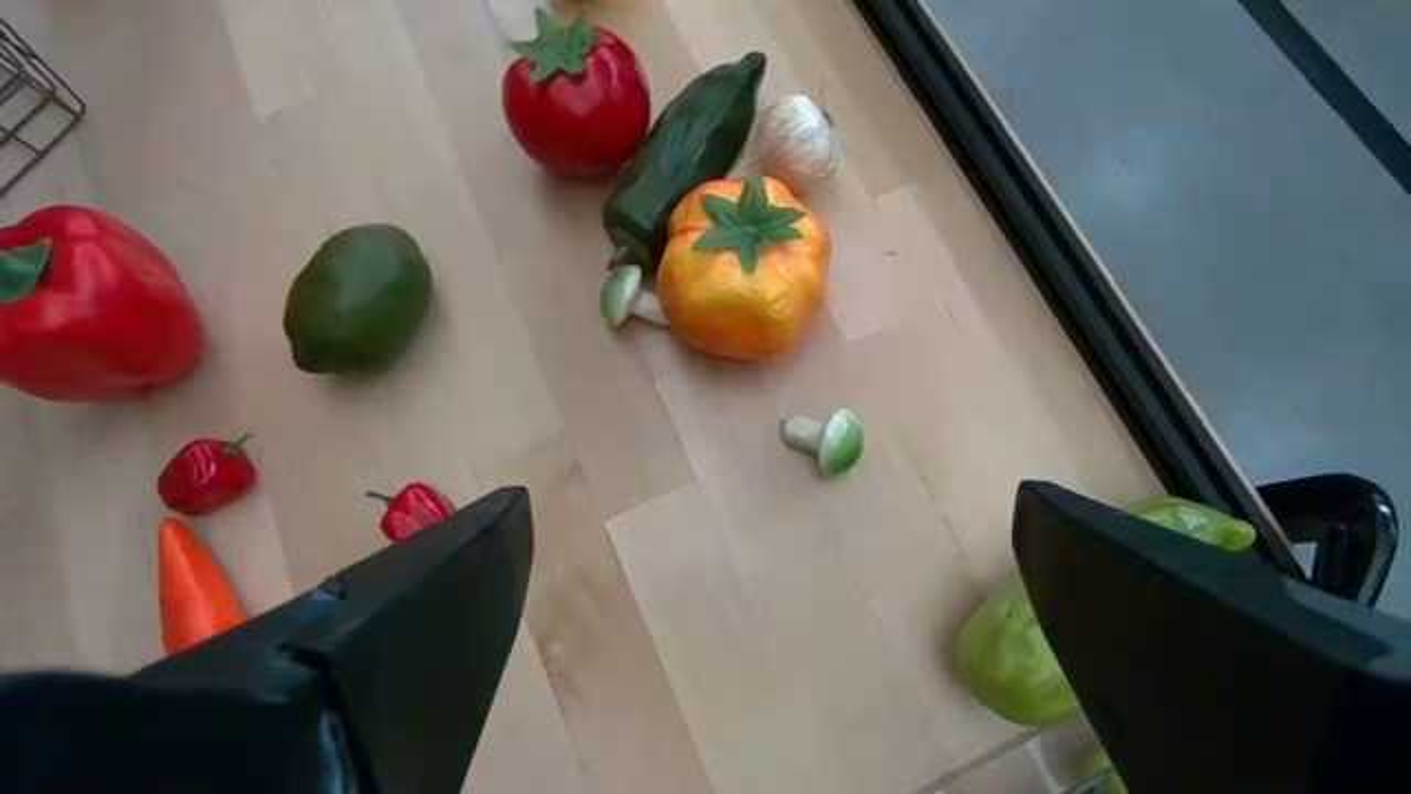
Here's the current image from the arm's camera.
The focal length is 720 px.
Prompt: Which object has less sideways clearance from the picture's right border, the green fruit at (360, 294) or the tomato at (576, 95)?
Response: the tomato

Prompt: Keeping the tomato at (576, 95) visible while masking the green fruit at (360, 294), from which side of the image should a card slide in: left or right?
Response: left

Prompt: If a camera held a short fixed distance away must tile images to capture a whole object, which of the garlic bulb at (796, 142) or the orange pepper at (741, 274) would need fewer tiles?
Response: the garlic bulb

